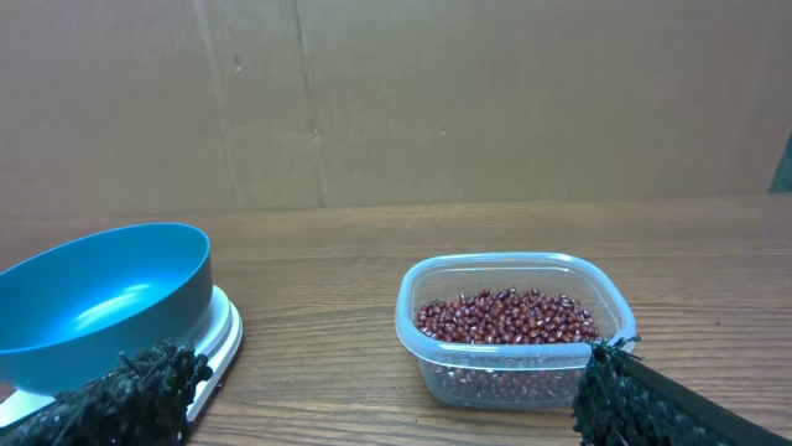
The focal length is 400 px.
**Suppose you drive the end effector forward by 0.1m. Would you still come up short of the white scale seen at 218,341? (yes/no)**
yes

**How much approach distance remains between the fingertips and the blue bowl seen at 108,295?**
237mm

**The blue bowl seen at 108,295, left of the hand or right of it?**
left

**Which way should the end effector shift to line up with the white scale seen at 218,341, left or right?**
left

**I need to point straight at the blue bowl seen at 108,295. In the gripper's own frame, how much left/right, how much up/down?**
left by 268mm / down by 147mm

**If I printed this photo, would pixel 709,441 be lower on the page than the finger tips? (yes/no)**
yes

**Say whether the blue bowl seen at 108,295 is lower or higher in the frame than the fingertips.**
higher

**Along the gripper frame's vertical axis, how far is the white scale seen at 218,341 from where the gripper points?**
down by 161mm

